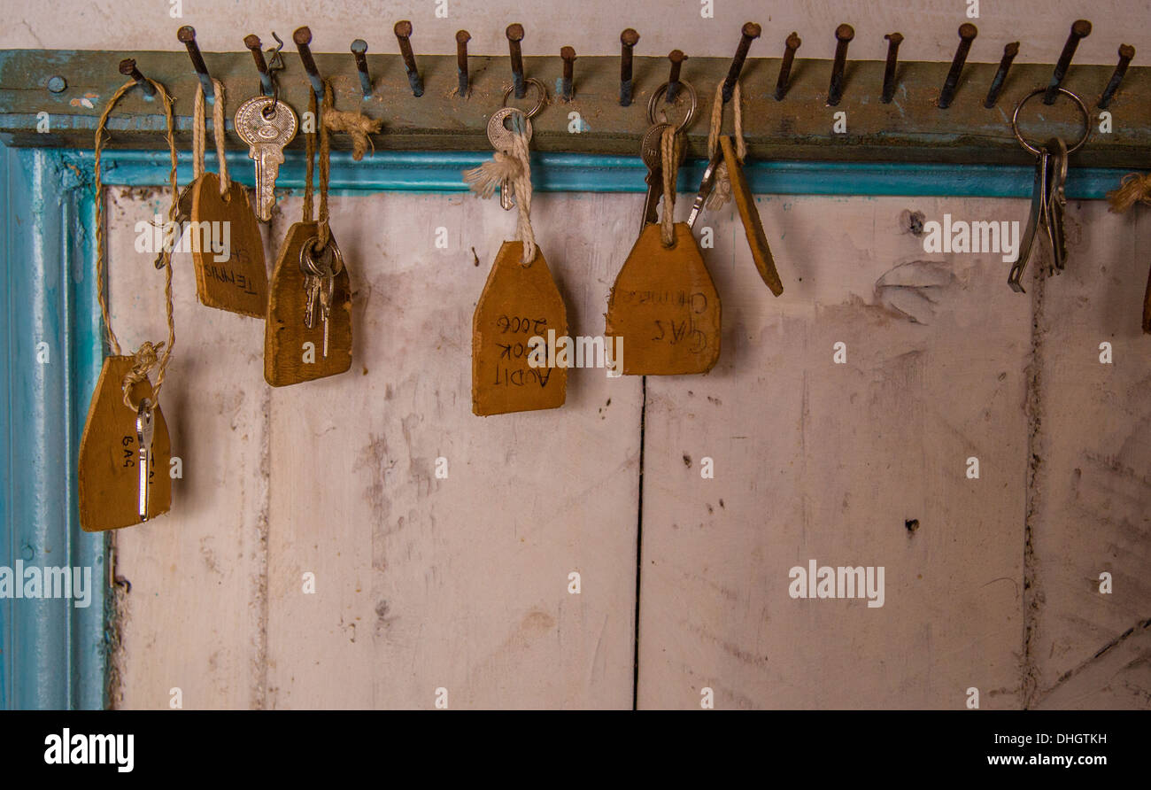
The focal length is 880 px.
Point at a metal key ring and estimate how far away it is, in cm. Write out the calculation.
Position in the image: (1043, 91)
Opposite edges: (1011, 120), (1090, 120)
Span in pixels = 1090 - 1011 = 79 px
True span ≈ 3.0 cm
Distance from the camera = focal length * true span / span in pixels = 880 * 3.0 / 79 = 33.4 cm
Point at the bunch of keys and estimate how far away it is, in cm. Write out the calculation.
Position in the image: (1046, 194)
Opposite edges: (1021, 292), (1060, 88)
Span in pixels = sqrt((1060 - 1021)^2 + (292 - 88)^2) = 208 px
True span ≈ 7.8 cm
Distance from the camera = focal length * true span / span in pixels = 880 * 7.8 / 208 = 33.0 cm
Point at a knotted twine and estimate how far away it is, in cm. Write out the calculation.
Position in the image: (148, 347)
Opposite edges: (131, 81), (138, 406)
Span in pixels = sqrt((138 - 131)^2 + (406 - 81)^2) = 325 px
True span ≈ 12.6 cm
Distance from the camera = focal length * true span / span in pixels = 880 * 12.6 / 325 = 34.1 cm
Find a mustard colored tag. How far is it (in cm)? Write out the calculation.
Position in the image: (513, 336)
Opposite edges: (513, 410), (521, 242)
Span in pixels = sqrt((521 - 513)^2 + (410 - 242)^2) = 168 px
True span ≈ 6.4 cm
Distance from the camera = focal length * true span / span in pixels = 880 * 6.4 / 168 = 33.5 cm
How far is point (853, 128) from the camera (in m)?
0.331
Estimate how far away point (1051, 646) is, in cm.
38.8
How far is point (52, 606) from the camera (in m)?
0.372
